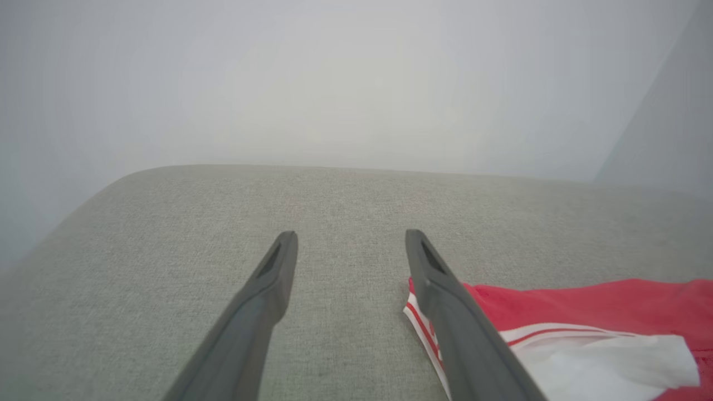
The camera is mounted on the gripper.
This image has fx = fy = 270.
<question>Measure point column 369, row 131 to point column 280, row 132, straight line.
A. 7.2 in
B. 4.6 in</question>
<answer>A</answer>
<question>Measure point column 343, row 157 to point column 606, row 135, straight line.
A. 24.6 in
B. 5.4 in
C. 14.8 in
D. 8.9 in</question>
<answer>A</answer>
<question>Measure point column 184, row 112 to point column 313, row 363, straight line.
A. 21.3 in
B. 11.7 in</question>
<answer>A</answer>
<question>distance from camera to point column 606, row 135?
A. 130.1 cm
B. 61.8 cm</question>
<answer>B</answer>
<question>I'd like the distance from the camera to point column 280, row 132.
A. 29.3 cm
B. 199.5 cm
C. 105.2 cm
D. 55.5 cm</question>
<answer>D</answer>
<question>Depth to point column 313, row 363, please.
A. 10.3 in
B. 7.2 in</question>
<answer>B</answer>
